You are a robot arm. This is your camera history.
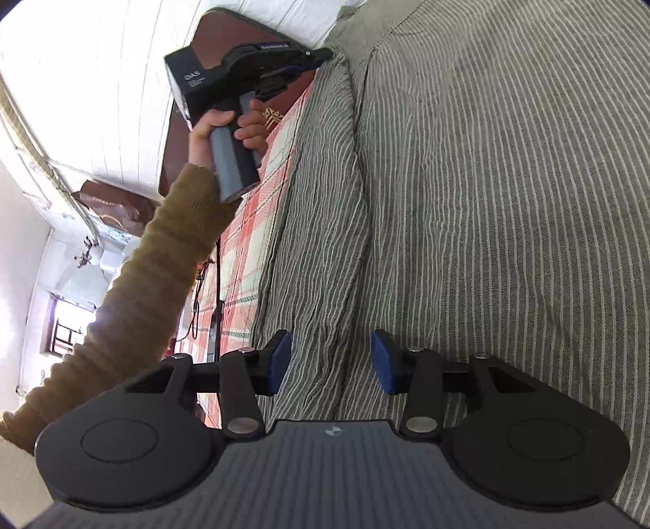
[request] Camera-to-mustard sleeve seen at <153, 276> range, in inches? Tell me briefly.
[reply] Approximately 10.3 inches.
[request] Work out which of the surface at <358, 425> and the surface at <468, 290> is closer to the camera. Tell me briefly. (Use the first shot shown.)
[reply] The surface at <358, 425> is the nearer one.
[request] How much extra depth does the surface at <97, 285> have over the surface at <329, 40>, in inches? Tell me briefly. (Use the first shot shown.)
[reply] 55.8 inches more distance.
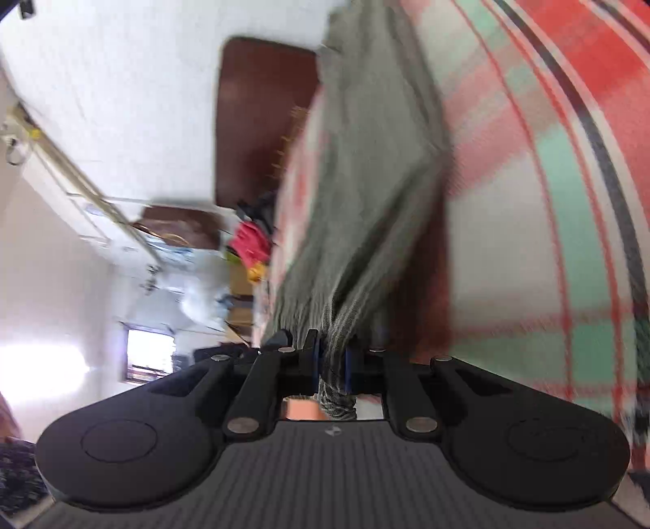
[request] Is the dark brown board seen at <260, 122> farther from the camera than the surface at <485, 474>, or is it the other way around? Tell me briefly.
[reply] Farther: the dark brown board seen at <260, 122>
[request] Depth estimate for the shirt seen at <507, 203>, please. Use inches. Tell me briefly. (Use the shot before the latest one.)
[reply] Its depth is about 4.2 inches.
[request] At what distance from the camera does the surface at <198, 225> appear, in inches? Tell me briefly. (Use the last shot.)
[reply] Around 45.6 inches.
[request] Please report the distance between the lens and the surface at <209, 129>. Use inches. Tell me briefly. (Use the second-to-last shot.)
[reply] Roughly 10.1 inches.
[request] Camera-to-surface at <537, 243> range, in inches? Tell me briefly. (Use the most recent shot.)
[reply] It's about 4.5 inches away.
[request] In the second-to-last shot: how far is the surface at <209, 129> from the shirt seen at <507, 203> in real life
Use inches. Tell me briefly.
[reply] roughly 10.4 inches
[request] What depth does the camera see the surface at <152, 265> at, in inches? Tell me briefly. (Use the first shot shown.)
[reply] I'd say 10.2 inches.
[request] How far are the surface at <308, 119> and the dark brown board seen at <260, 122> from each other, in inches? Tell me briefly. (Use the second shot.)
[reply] The distance is about 5.3 inches.
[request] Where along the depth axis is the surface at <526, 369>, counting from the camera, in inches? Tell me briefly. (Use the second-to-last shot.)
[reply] That's 3.3 inches.
